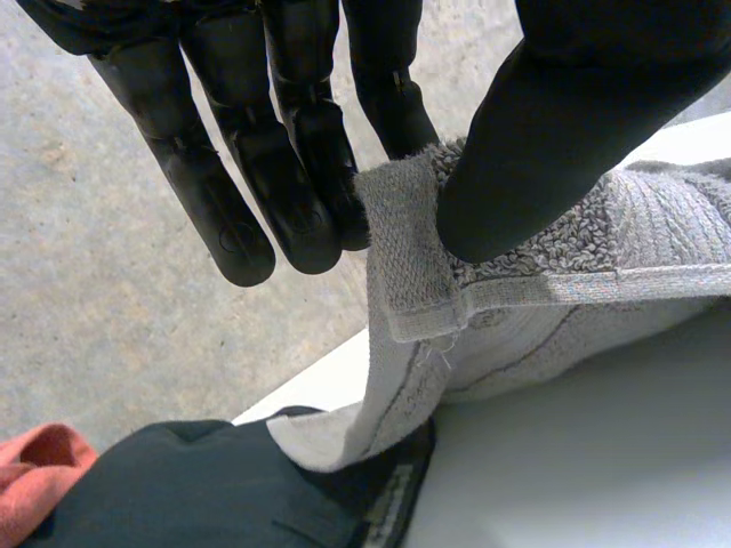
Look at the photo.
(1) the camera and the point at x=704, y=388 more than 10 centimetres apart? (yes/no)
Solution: Yes
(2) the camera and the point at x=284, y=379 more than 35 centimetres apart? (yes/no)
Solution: Yes
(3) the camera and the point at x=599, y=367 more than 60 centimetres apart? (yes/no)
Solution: No
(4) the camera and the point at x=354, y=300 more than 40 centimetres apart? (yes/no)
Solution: Yes
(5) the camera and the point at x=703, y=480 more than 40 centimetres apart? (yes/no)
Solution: No
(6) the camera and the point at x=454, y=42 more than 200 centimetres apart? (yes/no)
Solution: No
